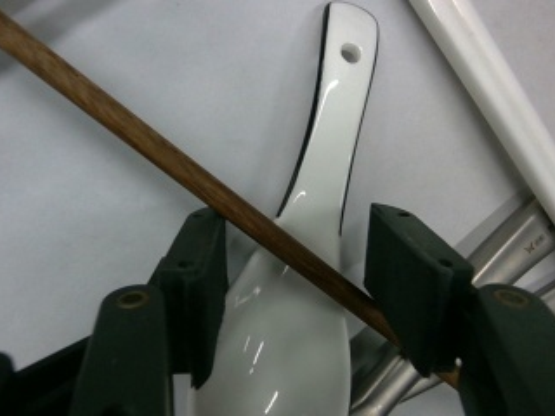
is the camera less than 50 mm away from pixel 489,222 no
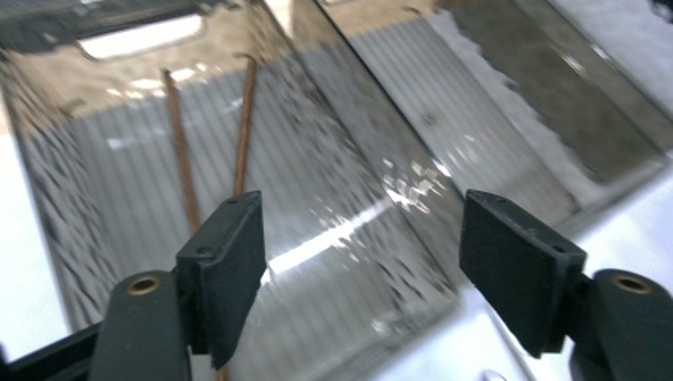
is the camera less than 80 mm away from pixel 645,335 yes
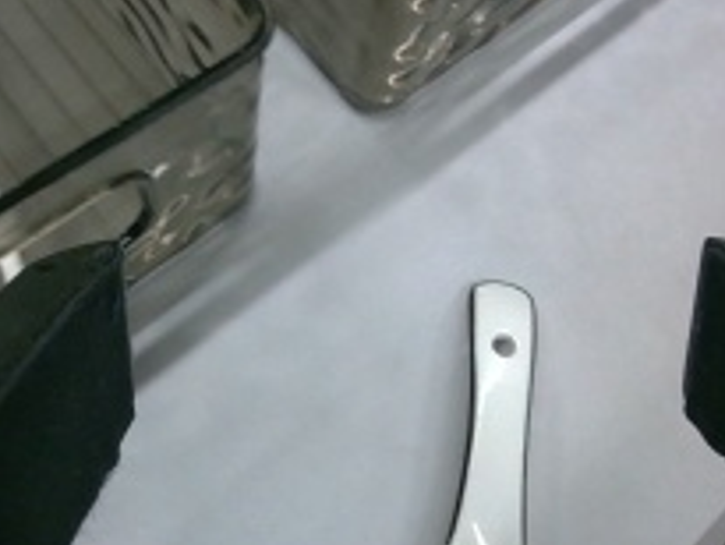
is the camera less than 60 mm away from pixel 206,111 no
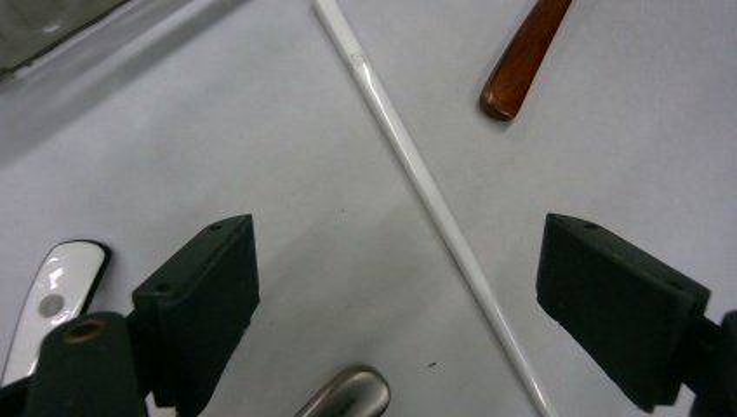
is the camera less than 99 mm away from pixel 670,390 yes
